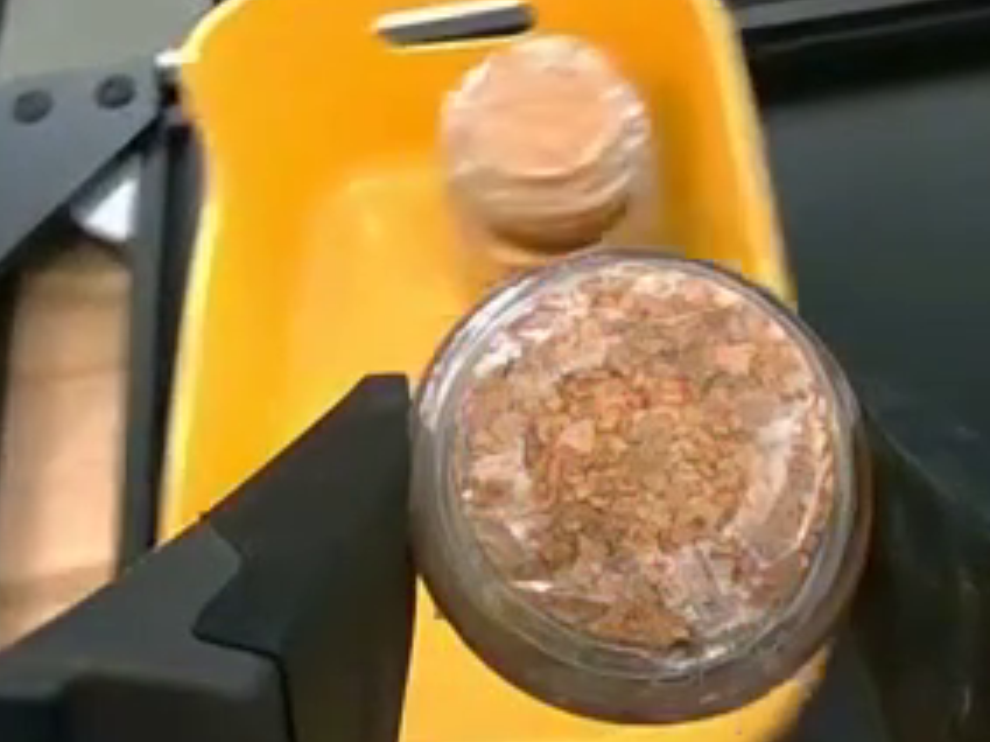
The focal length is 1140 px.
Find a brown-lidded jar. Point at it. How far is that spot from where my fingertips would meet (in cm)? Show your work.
Where the fingertips would meet: pixel (633, 426), depth ≈ 11.0 cm
Brown-lidded jar: pixel (550, 141), depth ≈ 20.4 cm
Forward = object depth − fingertip depth = 20.4 − 11.0 = 9.4 cm
Right of the fingertips ≈ -0.6 cm
Down from the fingertips ≈ -3.4 cm
Straight-line distance = √(forward² + right² + down²) = √(9.4² + (-0.6)² + (-3.4)²) = 10.0 cm
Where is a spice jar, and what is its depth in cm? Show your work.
Location: (631, 467)
Edge pixels: (640, 253), (640, 722)
Size in pixels = 722 − 253 = 469 px
True size ≈ 3.8 cm
Distance = focal length × true size ÷ size in pixels = 1140 × 3.8 ÷ 469 = 9.2 cm
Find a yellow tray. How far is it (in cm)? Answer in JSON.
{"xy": [257, 253], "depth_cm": 23.6}
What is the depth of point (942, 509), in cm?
7.9
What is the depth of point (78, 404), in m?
0.252
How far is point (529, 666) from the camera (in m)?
0.088
